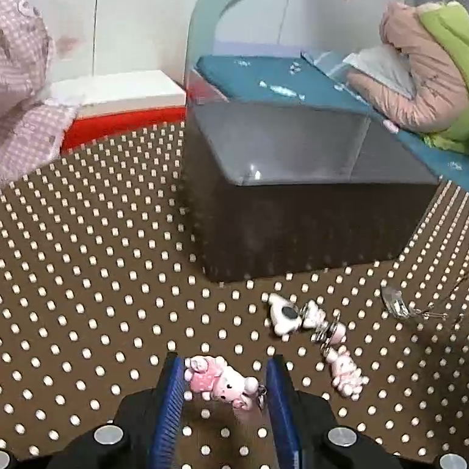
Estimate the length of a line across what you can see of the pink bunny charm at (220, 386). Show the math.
Physical span ≈ 1.3 cm
Edges: (216, 399), (228, 364)
Apparent span = √((228 − 216)² + (399 − 364)²) = 37 px
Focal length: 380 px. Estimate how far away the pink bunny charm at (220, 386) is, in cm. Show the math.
Depth = focal length × physical span ÷ apparent span = 380 × 1.3 ÷ 37 = 13.4 cm
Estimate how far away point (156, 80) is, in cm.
122.0
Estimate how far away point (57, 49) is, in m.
1.092
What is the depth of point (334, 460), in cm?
7.2
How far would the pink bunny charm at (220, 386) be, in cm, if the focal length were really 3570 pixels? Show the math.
Depth = focal length × physical span ÷ apparent span = 3570 × 1.3 ÷ 37 = 125.4 cm
